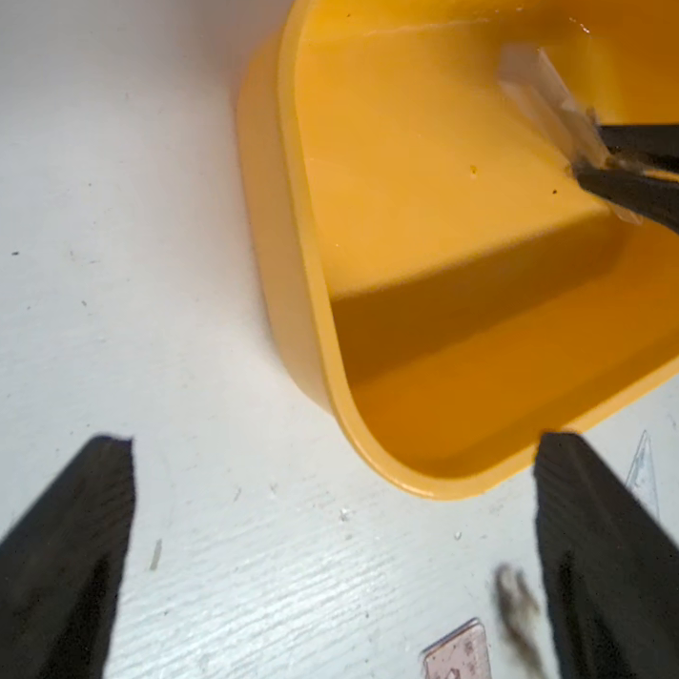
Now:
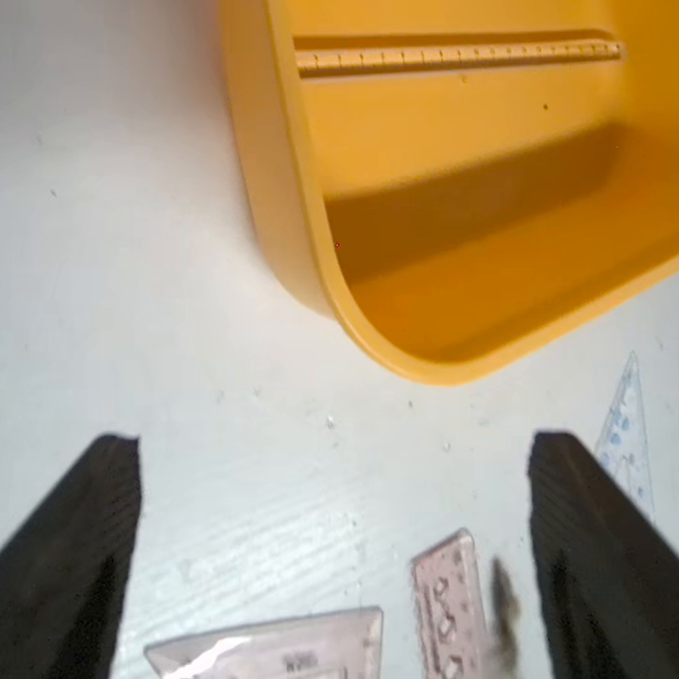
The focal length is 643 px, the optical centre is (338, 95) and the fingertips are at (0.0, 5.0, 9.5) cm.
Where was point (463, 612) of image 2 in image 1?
out of view
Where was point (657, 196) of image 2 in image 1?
[673, 277]
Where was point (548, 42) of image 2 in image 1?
[557, 128]
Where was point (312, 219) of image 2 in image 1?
[318, 322]
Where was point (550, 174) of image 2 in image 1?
[561, 254]
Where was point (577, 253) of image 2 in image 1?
[585, 346]
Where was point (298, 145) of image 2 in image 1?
[306, 248]
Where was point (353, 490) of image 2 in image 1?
[366, 582]
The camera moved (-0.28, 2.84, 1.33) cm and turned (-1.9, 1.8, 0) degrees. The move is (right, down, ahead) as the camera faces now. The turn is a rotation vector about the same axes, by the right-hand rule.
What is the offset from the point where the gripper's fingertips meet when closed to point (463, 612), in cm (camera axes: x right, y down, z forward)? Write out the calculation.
In image 1: out of view, so can't triangulate
Depth ≈ 25.1 cm
Right of the camera ≈ 4.9 cm
Down from the camera ≈ 18.9 cm
Offset = (right, down, depth) - fingertips = (4.9, 18.9, 25.1) - (0.0, 5.0, 9.5) = (4.9, 13.9, 15.6) cm
Between the fingers? no
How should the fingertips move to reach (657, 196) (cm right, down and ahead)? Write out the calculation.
In image 1: (673, 277)
Lens distortion: small, but non-square pixels can throw off triangulation
Depth ≈ 30.6 cm
Right of the camera ≈ 15.2 cm
Down from the camera ≈ 4.5 cm
Offset = (right, down, depth) - fingertips = (15.2, 4.5, 30.6) - (0.0, 5.0, 9.5) = (15.2, -0.5, 21.1) cm
Between the fingers? no
